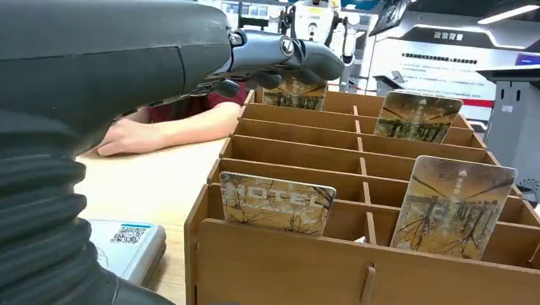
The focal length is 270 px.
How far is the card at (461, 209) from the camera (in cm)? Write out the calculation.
Real size ~ 5.2 cm
Edges: (404, 200), (499, 215)
Apparent size = sqrt((499 - 404)**2 + (215 - 200)**2) = 96 px
Distance = focal length * real size / apparent size = 270 * 5.2 / 96 = 14.6 cm
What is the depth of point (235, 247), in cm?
14.1
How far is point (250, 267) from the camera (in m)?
0.142
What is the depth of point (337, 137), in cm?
20.8
